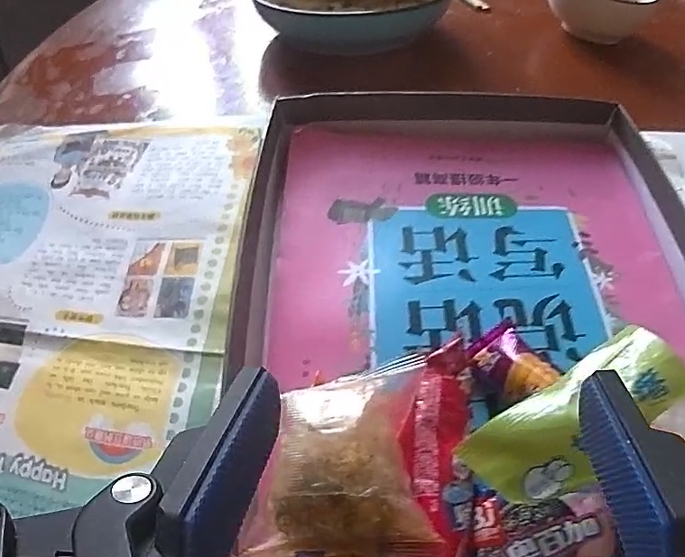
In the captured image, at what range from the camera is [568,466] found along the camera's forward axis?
163 millimetres

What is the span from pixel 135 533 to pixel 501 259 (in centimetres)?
23.9

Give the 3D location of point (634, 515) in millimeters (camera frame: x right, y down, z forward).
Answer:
(46, 40, 76)

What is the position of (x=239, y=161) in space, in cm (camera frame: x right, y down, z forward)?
(-6.8, -7.5, 35.3)

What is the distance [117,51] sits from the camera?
0.48 metres

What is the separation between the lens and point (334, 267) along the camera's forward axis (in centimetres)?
28.0

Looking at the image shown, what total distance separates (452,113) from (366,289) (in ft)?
0.45

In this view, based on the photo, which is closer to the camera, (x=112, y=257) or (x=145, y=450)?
(x=145, y=450)

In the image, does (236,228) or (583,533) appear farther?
(236,228)

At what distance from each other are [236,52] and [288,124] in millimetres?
171

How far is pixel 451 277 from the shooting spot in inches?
10.71

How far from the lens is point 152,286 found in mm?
291

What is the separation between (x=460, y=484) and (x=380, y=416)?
0.130ft

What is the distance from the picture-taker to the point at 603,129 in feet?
1.08

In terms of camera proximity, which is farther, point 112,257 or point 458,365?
point 112,257

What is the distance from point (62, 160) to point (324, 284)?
235 mm

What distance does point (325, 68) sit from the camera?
1.420 feet

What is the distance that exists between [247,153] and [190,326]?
136 millimetres

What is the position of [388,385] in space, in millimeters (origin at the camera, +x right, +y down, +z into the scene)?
(15, 35, 182)

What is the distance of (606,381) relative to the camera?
105mm

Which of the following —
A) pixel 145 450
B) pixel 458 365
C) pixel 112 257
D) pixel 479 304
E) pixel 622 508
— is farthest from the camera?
pixel 112 257

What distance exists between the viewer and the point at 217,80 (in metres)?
0.43

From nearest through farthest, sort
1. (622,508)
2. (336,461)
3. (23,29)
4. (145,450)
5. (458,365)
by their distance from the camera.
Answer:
(622,508), (336,461), (458,365), (145,450), (23,29)
